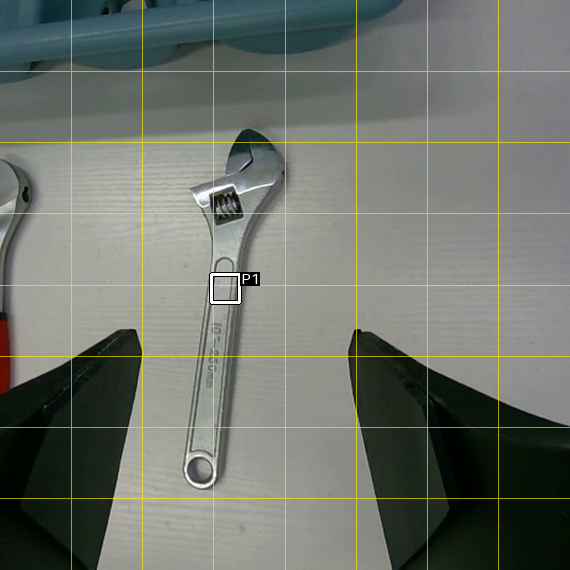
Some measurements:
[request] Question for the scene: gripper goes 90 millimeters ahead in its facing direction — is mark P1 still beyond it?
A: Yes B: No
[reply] A
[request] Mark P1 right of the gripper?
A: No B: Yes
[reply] A
